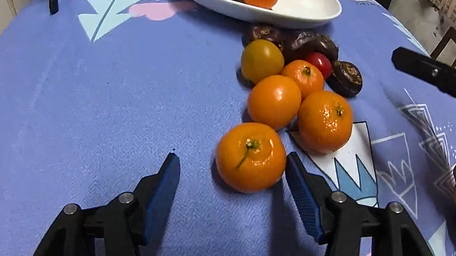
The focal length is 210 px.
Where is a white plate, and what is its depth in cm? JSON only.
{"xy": [311, 9], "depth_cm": 29.1}
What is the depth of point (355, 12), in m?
0.357
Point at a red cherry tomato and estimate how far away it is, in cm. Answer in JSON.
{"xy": [318, 60], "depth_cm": 17.9}
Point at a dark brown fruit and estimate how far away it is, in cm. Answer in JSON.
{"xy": [345, 80], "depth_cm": 18.1}
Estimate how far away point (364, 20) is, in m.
0.343
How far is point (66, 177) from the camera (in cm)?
10.1
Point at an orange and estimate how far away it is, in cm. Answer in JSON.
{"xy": [250, 153], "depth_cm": 10.1}
